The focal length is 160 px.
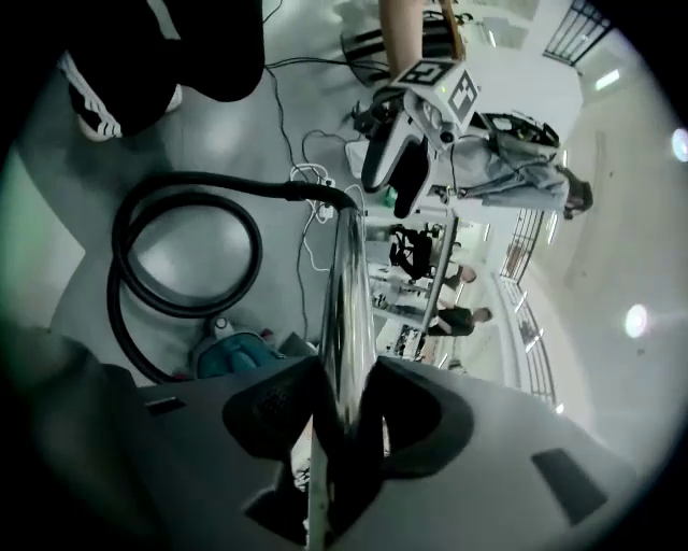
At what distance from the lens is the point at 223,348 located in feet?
1.455

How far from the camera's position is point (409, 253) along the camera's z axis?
2.194 metres

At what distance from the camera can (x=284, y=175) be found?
65.5 cm

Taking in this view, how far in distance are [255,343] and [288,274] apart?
40.8cm

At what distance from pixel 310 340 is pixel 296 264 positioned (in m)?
0.578

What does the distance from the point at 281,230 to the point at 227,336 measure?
513 mm

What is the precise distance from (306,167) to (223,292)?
0.718 metres

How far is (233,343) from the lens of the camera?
47.3cm

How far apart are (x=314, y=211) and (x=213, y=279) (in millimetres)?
615

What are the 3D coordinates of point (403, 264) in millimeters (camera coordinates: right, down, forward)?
(770, -216, 2224)

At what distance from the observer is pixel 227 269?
54.4cm

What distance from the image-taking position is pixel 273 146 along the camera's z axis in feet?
1.843

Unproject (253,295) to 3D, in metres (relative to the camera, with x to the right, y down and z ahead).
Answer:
(-0.434, 0.072, 0.669)

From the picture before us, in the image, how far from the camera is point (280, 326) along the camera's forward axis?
0.844 m

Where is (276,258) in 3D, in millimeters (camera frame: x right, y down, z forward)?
(-352, -100, 746)

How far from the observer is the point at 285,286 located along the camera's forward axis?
2.718 ft

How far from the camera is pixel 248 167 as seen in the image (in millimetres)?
510
